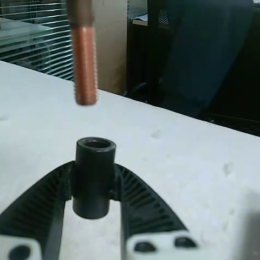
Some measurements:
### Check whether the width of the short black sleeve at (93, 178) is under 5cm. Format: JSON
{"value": true}

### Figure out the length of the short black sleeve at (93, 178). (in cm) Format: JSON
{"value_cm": 4.3}

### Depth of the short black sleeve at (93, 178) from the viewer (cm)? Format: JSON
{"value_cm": 12.2}

